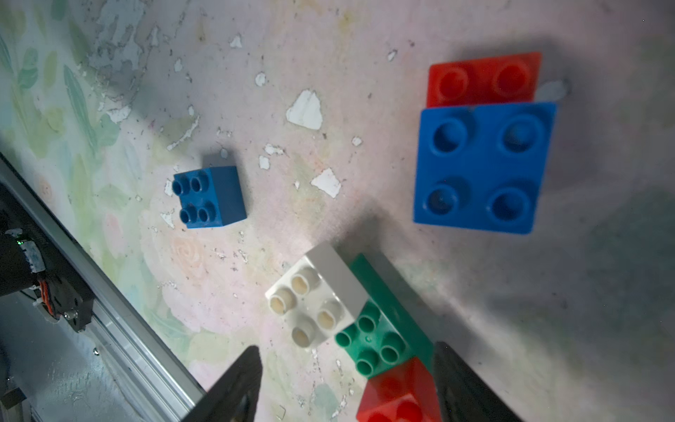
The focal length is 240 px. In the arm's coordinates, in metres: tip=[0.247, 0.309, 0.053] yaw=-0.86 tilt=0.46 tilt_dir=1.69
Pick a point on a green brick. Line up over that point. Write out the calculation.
Green brick: pixel (385, 337)
Going straight down, the gripper lands at: (357, 323)
Gap right in the image: about 0.013 m
Gap up in the image: about -0.007 m
Image right, in the arm's axes = (cos(yaw), sin(yaw)) = (cos(-0.86), sin(-0.86)) = (0.652, -0.758)
Image up, in the arm's axes = (-sin(yaw), cos(yaw)) = (0.758, 0.652)
Move = gap right * image right + gap up * image up = 0.013 * (0.652, -0.758) + (-0.007) * (0.758, 0.652) = (0.003, -0.014) m
Goal = tip + move = (0.247, 0.309) + (0.003, -0.014) = (0.250, 0.295) m
Length of the move = sqrt(0.003^2 + (-0.014)^2) = 0.014 m
Lined up before moving (within 0.02 m)? 0.014 < 0.02, so yes
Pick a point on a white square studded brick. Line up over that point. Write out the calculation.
White square studded brick: pixel (317, 296)
Going straight down, the gripper lands at: (357, 323)
Gap right in the image: about -0.015 m
Gap up in the image: about 0.017 m
Image right, in the arm's axes = (cos(yaw), sin(yaw)) = (cos(-0.86), sin(-0.86)) = (0.652, -0.758)
Image up, in the arm's axes = (-sin(yaw), cos(yaw)) = (0.758, 0.652)
Move = gap right * image right + gap up * image up = -0.015 * (0.652, -0.758) + 0.017 * (0.758, 0.652) = (0.003, 0.022) m
Goal = tip + move = (0.247, 0.309) + (0.003, 0.022) = (0.250, 0.331) m
Length of the move = sqrt(0.003^2 + 0.022^2) = 0.022 m
Lined up before moving (within 0.02 m)? 0.022 >= 0.02, so no
